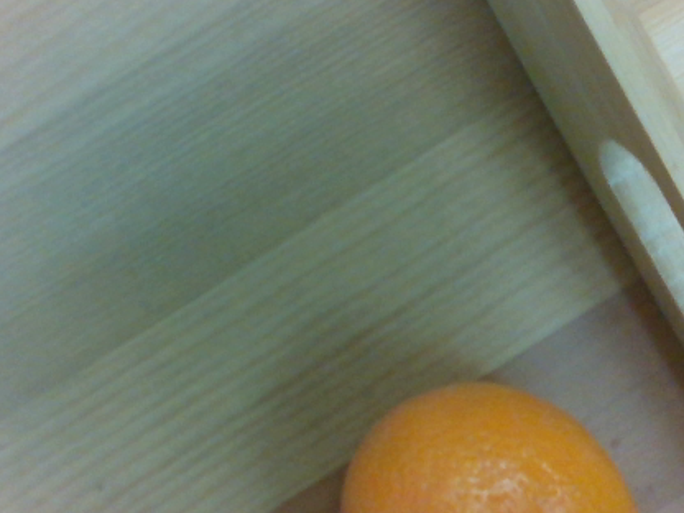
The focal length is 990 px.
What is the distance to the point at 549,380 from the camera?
0.195m

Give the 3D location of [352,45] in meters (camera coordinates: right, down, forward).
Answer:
(0.002, -0.039, 0.183)

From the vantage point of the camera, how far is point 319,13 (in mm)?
182

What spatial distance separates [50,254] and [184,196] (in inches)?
1.07

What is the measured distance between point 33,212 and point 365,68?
0.218 feet

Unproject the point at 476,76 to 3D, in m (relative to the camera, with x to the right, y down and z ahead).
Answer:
(0.025, -0.034, 0.189)

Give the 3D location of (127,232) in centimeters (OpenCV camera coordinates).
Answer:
(-4.0, -0.4, 18.2)

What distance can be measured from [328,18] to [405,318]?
0.190 feet

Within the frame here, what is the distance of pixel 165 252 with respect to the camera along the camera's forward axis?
0.183 metres

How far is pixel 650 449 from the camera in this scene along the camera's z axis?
19.9 centimetres

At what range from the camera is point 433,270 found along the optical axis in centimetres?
19.0

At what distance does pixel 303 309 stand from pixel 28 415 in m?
0.054

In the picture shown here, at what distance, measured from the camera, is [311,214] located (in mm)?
186

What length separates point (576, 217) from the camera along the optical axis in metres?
0.193

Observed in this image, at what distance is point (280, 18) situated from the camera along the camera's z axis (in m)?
0.181

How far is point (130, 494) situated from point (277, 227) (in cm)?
5.7

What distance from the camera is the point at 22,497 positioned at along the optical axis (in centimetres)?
18.4

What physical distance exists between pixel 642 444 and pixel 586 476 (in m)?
0.044
